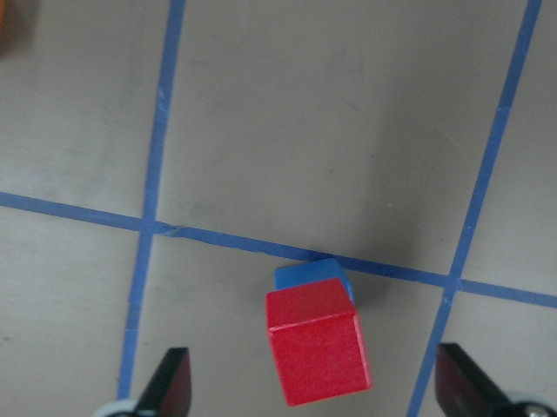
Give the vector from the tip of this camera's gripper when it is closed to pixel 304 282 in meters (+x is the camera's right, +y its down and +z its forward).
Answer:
(0.004, -0.008, 0.112)

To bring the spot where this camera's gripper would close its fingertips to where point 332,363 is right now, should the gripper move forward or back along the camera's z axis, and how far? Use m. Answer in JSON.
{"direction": "forward", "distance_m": 0.046}

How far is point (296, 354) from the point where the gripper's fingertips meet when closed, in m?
0.048

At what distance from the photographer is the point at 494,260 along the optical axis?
31.6 centimetres

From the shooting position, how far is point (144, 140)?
0.930 ft

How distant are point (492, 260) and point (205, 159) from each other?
0.764 ft

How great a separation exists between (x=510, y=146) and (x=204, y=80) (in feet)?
0.741

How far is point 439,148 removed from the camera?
0.969 feet

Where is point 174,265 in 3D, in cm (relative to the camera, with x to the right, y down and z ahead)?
(-7.9, 4.3, 30.3)

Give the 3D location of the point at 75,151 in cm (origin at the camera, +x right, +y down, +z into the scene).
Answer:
(-14.3, -4.0, 28.3)

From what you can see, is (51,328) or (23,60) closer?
(23,60)

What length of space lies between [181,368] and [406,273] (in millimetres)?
223

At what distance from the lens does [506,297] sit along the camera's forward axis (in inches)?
12.73

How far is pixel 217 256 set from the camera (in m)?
0.304

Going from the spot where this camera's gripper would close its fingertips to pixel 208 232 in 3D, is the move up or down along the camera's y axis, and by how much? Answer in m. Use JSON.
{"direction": "up", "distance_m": 0.040}

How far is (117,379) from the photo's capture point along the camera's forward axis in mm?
321

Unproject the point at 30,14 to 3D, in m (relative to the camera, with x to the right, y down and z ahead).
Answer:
(-0.164, -0.127, 0.262)

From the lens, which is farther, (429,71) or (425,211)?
(425,211)

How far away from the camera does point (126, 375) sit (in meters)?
0.321

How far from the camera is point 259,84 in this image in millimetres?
280

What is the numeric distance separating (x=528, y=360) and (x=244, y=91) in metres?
0.318

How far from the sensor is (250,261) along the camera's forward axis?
0.306 meters

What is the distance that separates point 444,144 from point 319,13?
12.8cm

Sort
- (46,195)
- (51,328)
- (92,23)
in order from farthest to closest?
(51,328) > (46,195) > (92,23)

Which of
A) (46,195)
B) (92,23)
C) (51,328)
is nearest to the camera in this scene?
(92,23)

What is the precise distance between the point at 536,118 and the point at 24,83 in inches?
14.19

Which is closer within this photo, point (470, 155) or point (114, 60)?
point (114, 60)
